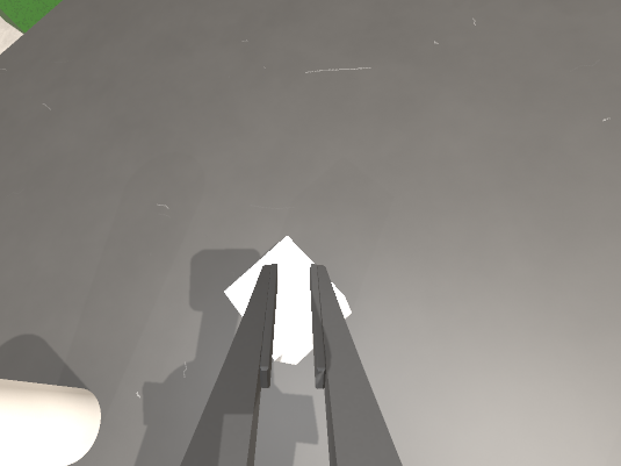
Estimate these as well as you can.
please estimate depth for the spot at pixel [301, 49]
Round it.
Answer: 34 cm
The cube at pixel [288, 300] and the spot at pixel [491, 80]: which is further from the camera?
Answer: the spot at pixel [491, 80]
The spot at pixel [103, 122] is less than 50 cm from camera, true? (yes/no)
Answer: yes
Depth of the spot at pixel [414, 368] from the viewer? Round it.
Answer: 21 cm
Can you tell if the spot at pixel [362, 231] is more than 11 cm away from the camera? (yes/no)
Answer: yes
how far away is the spot at pixel [366, 41] from the camera in this shot
Round it.
Answer: 32 cm
How much distance separates the camera from the spot at pixel [520, 465]? Round it.
Answer: 19 cm
How long would a straight line from the cube at pixel [288, 300] to the spot at pixel [366, 41] be? Round it.
Answer: 26 cm
